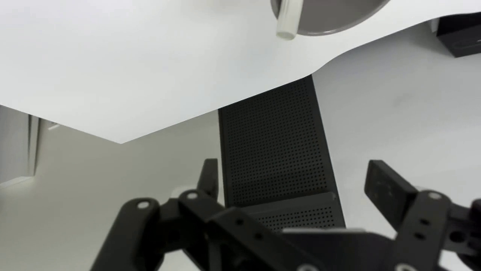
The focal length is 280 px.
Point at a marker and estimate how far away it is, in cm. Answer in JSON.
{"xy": [289, 19], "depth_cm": 17.6}
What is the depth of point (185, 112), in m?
0.58
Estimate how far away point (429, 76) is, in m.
0.70
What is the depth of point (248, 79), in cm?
49.3
